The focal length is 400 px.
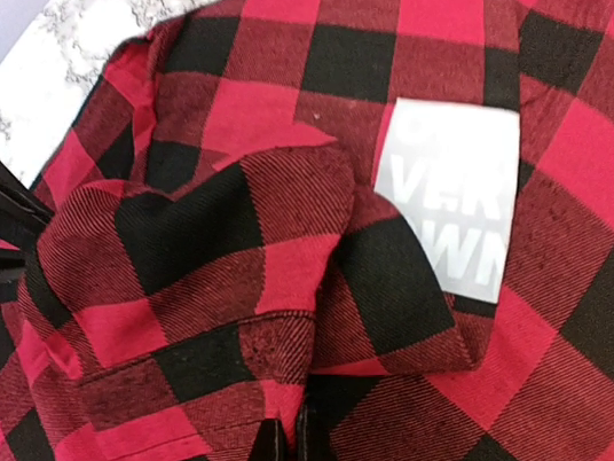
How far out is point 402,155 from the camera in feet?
0.465

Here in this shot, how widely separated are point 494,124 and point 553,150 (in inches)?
0.97

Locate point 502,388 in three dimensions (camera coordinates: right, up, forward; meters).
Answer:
(0.064, -0.050, 0.110)

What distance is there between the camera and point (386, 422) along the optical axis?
11.6 centimetres

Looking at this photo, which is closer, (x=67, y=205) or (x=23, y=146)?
(x=67, y=205)

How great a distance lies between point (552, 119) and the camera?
12.7 centimetres

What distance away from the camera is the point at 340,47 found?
0.162 metres

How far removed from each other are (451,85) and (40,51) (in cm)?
38.3

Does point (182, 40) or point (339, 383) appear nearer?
point (339, 383)

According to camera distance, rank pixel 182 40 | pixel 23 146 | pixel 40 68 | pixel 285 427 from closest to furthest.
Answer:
pixel 285 427, pixel 182 40, pixel 23 146, pixel 40 68

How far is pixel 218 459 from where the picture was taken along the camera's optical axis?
129 mm

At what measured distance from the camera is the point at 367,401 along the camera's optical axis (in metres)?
0.120

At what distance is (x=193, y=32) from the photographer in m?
0.179

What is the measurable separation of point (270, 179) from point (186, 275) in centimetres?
3.6

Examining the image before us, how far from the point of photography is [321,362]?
120 millimetres

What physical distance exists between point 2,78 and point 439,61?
0.446m

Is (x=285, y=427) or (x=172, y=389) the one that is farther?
(x=172, y=389)

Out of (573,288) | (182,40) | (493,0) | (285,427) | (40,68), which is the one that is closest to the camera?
(285,427)

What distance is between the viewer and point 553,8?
0.140 meters

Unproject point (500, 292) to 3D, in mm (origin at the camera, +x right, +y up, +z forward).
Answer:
(63, -20, 117)

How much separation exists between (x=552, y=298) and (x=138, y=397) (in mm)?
142

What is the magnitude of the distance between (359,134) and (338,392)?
9.6 cm

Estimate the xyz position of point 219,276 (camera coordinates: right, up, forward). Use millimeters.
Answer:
(-25, -13, 110)
